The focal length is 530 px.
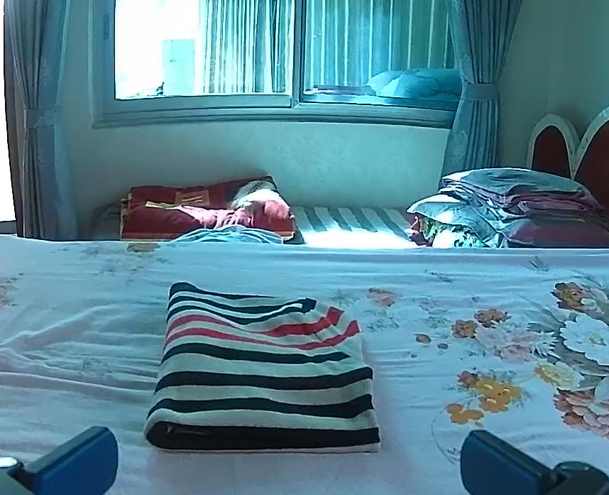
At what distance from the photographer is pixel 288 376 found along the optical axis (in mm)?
503

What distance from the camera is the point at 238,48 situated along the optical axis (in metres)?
2.261

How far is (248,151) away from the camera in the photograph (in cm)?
228.3

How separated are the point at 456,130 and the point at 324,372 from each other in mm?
2066

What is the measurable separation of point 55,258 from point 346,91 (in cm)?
182.1

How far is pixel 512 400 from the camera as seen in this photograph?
548 mm

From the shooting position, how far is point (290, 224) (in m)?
1.876

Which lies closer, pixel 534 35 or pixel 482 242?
pixel 482 242

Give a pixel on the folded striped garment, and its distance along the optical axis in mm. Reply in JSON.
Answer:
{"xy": [264, 371], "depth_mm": 509}

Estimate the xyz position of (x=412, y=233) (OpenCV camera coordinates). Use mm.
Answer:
(416, -58, 2016)

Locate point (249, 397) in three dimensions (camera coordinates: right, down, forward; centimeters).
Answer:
(-5.1, 13.8, 47.4)

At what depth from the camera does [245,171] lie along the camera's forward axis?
2299 millimetres

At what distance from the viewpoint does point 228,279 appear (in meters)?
0.833

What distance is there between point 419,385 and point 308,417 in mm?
168

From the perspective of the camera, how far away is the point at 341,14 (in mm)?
2247

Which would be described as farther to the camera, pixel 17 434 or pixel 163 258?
pixel 163 258

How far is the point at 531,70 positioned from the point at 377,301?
6.608ft

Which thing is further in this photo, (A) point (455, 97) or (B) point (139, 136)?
(A) point (455, 97)
